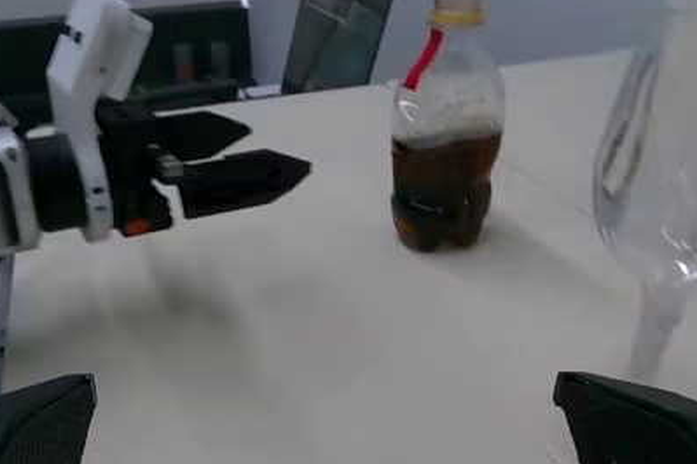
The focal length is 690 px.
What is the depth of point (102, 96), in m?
0.337
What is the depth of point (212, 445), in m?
0.319
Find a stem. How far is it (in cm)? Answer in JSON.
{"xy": [661, 302], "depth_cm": 24.8}
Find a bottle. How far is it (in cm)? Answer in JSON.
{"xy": [448, 112], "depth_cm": 39.1}
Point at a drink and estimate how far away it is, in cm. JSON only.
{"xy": [444, 189], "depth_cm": 41.2}
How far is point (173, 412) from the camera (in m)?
0.342
